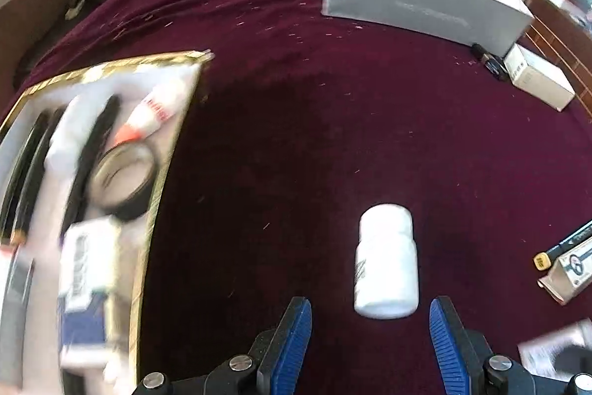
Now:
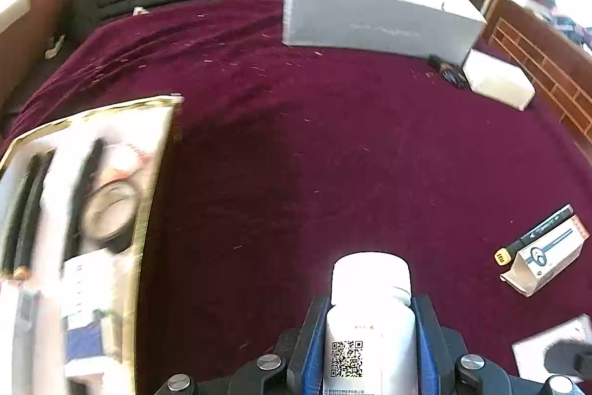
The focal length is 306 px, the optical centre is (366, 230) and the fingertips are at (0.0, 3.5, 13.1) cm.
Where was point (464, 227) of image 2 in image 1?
[505, 226]
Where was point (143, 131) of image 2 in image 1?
[165, 89]
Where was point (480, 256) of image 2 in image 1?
[520, 259]
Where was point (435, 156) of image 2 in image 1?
[474, 150]
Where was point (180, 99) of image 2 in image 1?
[209, 56]
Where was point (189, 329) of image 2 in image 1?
[203, 317]
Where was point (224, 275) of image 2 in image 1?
[246, 257]
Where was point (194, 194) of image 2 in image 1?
[217, 164]
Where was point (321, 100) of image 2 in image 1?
[361, 75]
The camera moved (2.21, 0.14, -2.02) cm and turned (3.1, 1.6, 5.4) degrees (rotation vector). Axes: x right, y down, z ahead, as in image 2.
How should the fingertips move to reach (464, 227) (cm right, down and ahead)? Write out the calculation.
Same point in image 1: (505, 226)
Lens distortion: too large to triangulate
Depth by eye ≈ 26.0 cm
Right of the camera ≈ 8.6 cm
Down from the camera ≈ -0.3 cm
Offset = (right, down, depth) - fingertips = (8.6, -0.3, 26.0) - (0.0, 3.5, 13.1) = (8.6, -3.8, 12.9) cm
If I closed now, would that point be between the fingertips? no
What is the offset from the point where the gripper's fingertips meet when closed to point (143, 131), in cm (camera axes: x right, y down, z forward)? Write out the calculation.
Same point in image 1: (165, 89)
Lens distortion: too large to triangulate
Depth by eye ≈ 20.2 cm
Right of the camera ≈ -19.4 cm
Down from the camera ≈ -8.6 cm
Offset = (right, down, depth) - fingertips = (-19.4, -8.6, 20.2) - (0.0, 3.5, 13.1) = (-19.4, -12.1, 7.1) cm
If I closed now, would that point be between the fingertips? no
